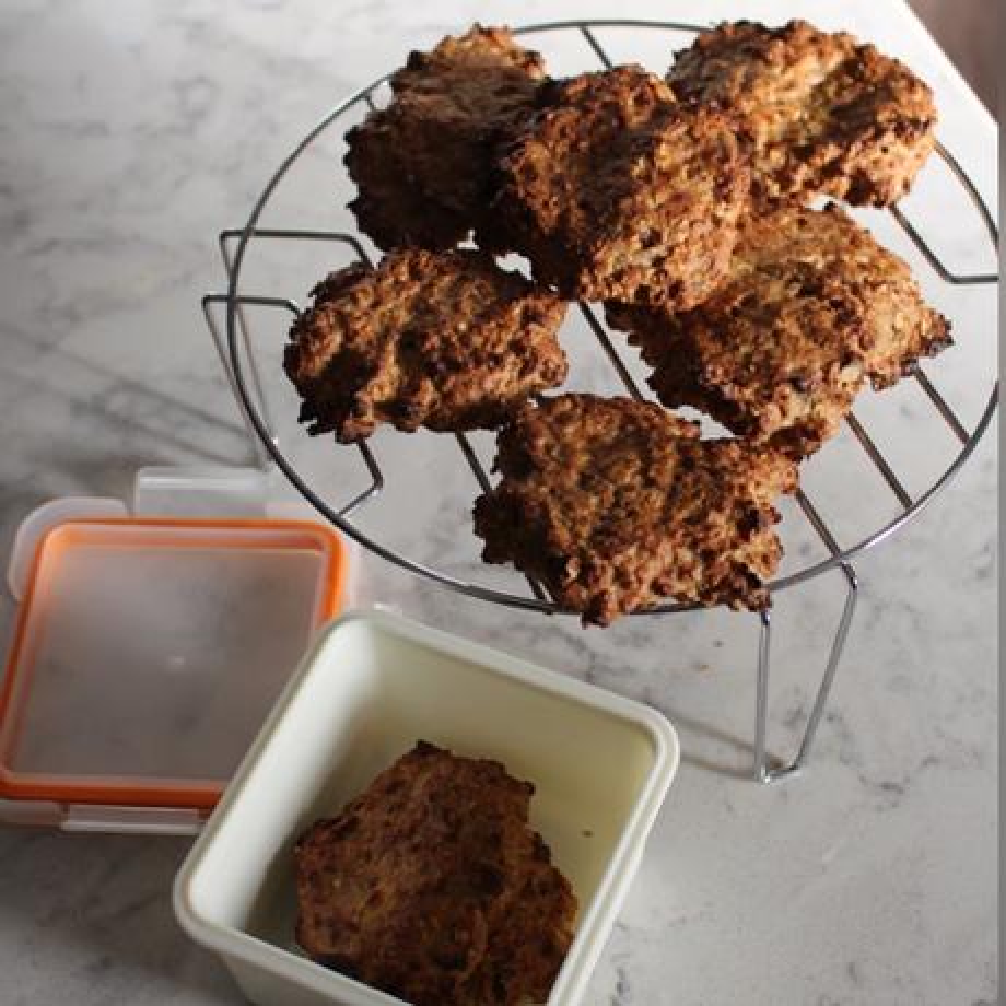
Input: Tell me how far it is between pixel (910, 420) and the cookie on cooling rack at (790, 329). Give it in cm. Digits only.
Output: 14.9
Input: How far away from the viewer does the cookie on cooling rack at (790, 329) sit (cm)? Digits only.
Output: 72.4
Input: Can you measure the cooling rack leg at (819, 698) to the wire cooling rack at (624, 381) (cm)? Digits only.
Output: 12.1
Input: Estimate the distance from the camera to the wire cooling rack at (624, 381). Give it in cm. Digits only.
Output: 76.9
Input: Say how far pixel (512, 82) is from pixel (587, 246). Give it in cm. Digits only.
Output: 9.7
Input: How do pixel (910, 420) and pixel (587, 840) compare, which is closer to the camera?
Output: pixel (587, 840)
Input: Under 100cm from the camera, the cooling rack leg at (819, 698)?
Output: yep
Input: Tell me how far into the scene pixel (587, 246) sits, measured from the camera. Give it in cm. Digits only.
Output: 71.3
